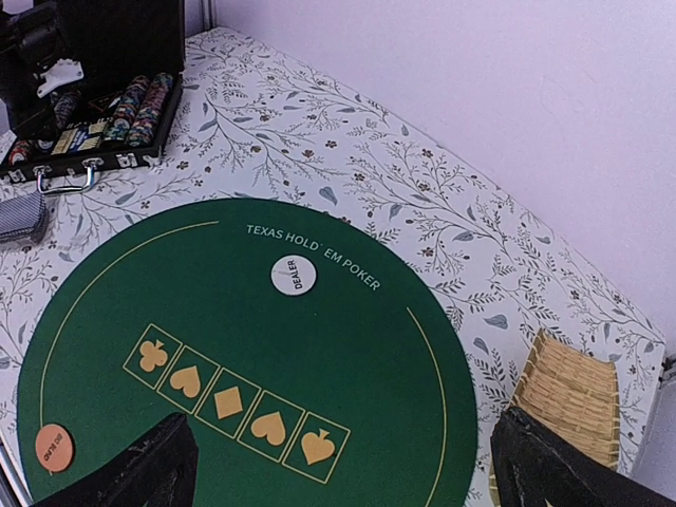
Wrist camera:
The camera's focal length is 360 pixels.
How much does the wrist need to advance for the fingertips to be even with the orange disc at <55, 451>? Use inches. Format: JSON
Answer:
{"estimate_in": 2.7}
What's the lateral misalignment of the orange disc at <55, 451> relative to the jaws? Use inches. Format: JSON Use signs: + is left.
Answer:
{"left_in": 10.9}
